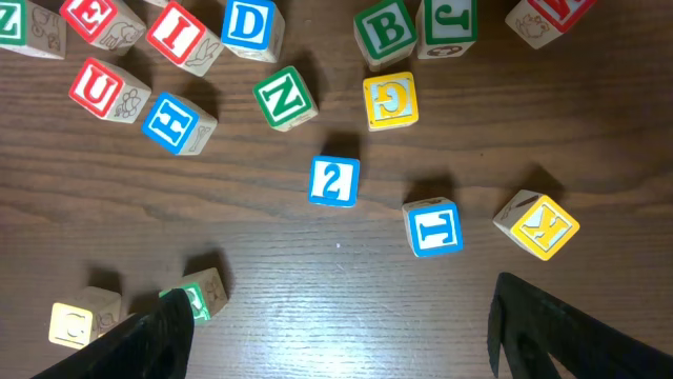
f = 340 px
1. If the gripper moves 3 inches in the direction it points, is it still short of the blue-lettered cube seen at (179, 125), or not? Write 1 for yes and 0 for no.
1
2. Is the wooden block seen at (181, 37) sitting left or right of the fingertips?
For the wooden block seen at (181, 37), it's left.
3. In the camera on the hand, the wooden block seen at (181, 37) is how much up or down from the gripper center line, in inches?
Shift 2.7 inches up to line up.
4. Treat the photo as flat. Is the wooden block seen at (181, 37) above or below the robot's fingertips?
In the photo, the wooden block seen at (181, 37) is above the robot's fingertips.
